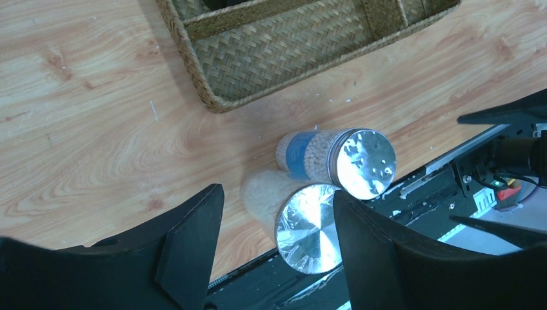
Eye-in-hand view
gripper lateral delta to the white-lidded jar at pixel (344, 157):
5.0 centimeters right
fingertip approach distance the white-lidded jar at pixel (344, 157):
5.6 centimeters
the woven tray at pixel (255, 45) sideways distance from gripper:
3.1 centimeters left
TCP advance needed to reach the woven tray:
23.5 centimeters
